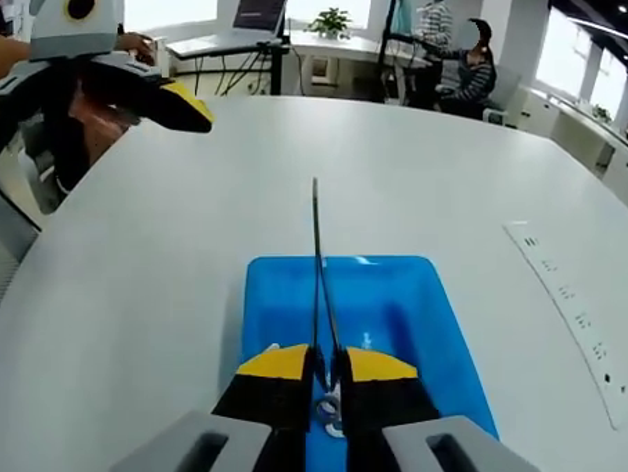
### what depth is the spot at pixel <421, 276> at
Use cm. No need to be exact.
It's roughly 19 centimeters from the lens.

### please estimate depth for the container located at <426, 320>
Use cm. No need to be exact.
Maybe 18 centimeters.

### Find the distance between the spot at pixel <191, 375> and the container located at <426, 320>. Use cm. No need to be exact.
About 16 centimeters apart.

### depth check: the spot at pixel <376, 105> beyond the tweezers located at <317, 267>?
yes

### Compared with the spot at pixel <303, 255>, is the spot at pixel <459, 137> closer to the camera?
no

